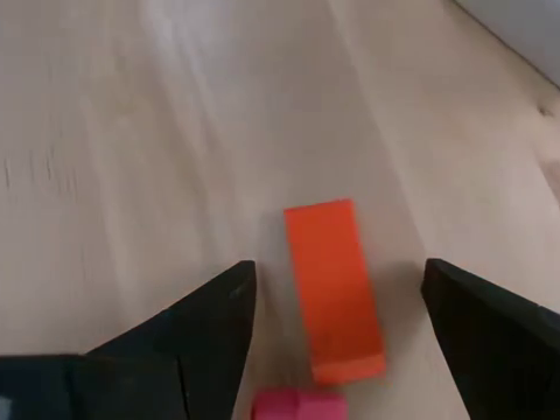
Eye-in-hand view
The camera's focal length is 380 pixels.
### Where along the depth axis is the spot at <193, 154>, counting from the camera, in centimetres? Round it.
About 12 cm.

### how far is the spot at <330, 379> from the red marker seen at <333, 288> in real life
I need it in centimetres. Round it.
Best guess: 2 cm.

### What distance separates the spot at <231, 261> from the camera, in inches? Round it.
The camera is 4 in from the spot at <231, 261>.

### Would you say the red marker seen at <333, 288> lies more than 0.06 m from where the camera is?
Yes

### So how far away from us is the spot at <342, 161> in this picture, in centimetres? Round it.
The depth is 11 cm.

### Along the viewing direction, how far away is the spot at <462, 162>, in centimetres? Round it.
About 11 cm.

